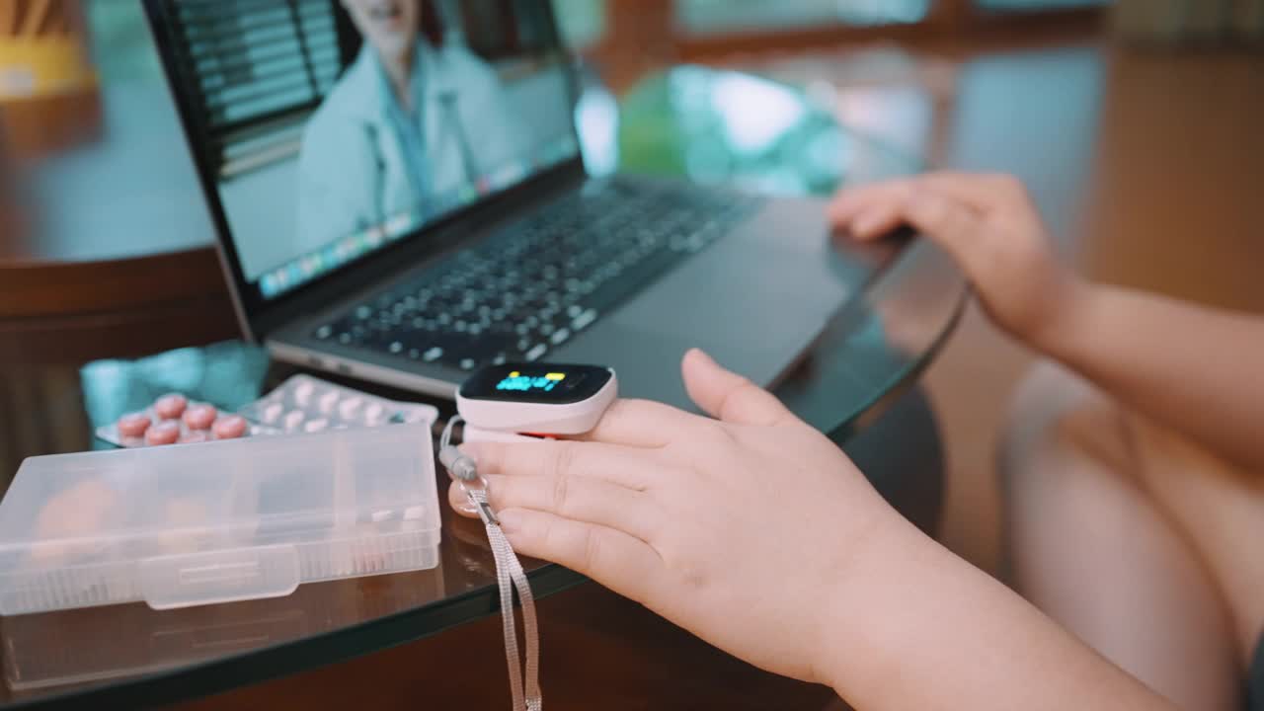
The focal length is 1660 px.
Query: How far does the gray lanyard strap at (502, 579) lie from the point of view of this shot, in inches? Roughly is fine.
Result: Looks like 22 in.
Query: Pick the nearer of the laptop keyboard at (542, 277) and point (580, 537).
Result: Going with point (580, 537).
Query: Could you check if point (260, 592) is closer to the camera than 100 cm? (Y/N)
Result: Y
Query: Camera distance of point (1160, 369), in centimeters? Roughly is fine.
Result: About 77 cm.
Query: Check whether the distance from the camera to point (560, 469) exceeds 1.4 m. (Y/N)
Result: N
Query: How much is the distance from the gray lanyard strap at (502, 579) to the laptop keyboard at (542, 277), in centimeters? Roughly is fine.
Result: The distance is about 23 cm.
